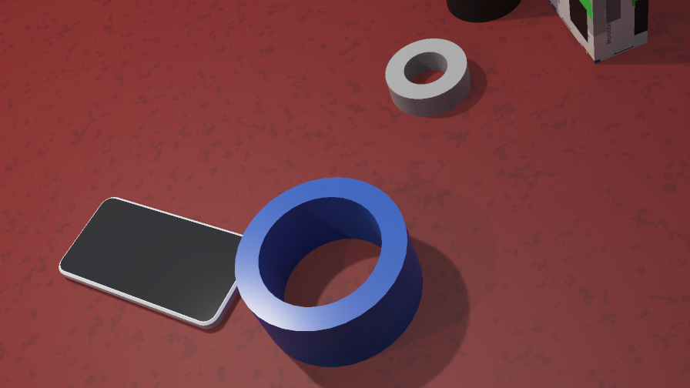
<question>Using depth, how far is the phone located at [157, 261] from point [412, 251]?</question>
<answer>18.7 centimeters</answer>
<question>How big is the depth gap between point [70, 62] and the phone located at [157, 261]?</question>
<answer>17.4 centimeters</answer>
<question>Estimate, in the real 3D scene, the distance from point [48, 229] to point [328, 316].</question>
<answer>27.5 centimeters</answer>
<question>Looking at this photo, what's the depth of point [48, 229]?</question>
<answer>61.6 centimeters</answer>
